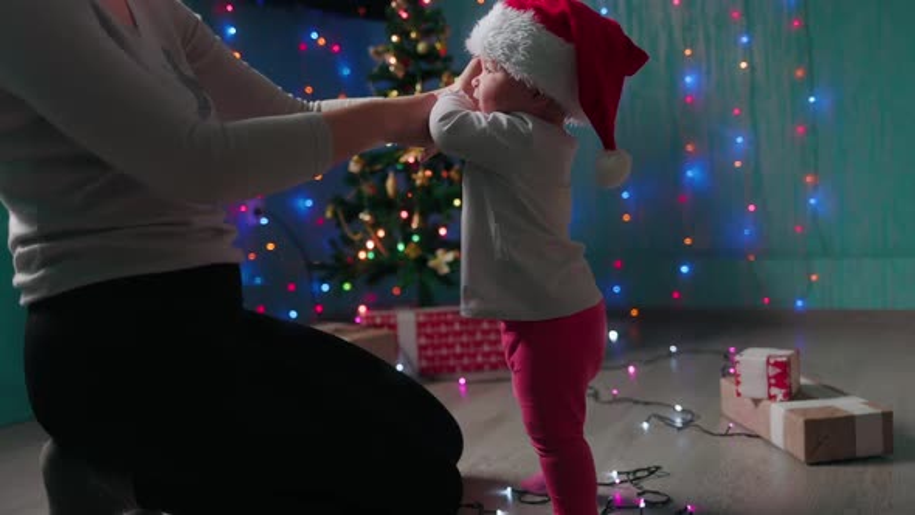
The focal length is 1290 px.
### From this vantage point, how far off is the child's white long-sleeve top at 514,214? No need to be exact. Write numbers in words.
one hundred seventy-four centimetres

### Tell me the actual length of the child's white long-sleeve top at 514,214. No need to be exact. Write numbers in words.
thirty-two centimetres

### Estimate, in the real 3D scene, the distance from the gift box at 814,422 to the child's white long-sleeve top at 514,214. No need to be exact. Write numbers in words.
seventy-one centimetres

